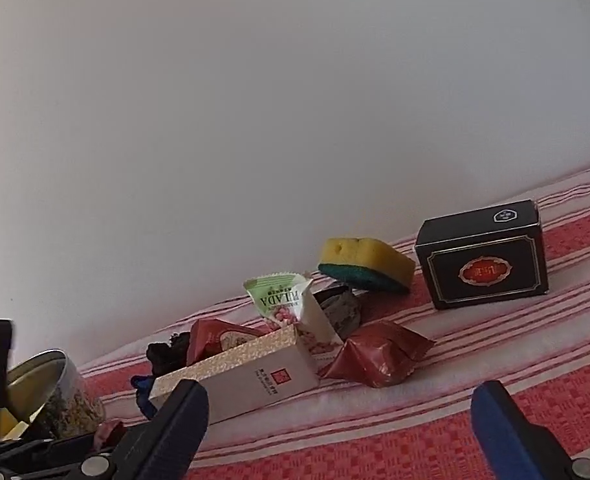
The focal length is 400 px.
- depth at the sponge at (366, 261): 11.7 in
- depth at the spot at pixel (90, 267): 17.9 in
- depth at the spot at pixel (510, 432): 3.0 in
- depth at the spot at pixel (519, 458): 2.7 in
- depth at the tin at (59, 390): 11.3 in
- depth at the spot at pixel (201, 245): 17.6 in
